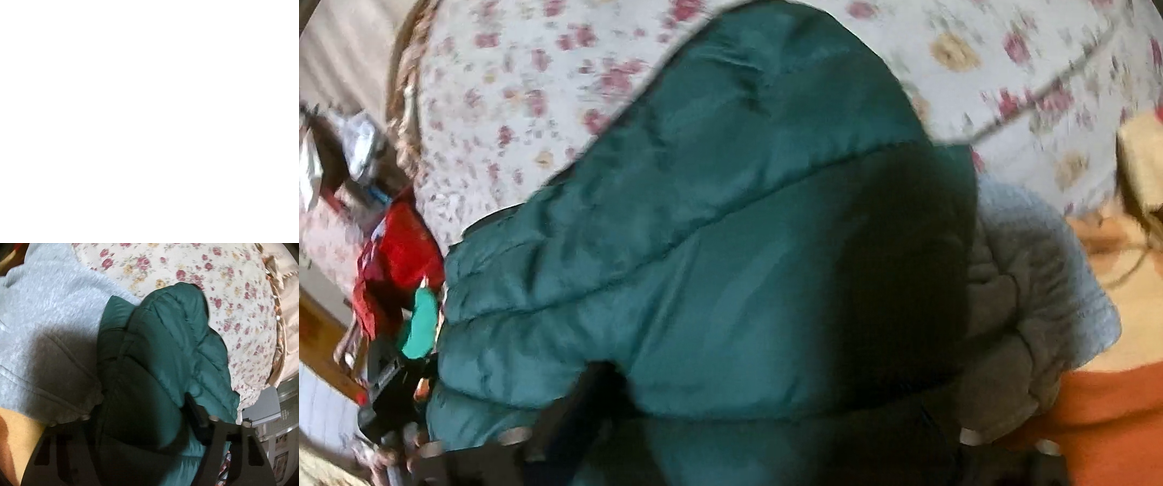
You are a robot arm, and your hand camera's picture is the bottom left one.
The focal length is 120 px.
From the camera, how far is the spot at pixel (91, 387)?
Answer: 11.0 cm
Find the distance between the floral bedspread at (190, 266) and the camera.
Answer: 17.9 cm
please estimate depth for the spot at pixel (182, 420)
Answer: 8.7 cm
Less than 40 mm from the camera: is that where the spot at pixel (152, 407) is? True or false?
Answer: false
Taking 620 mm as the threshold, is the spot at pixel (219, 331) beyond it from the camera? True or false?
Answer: false
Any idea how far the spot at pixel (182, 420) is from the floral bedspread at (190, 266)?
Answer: 27.1 cm
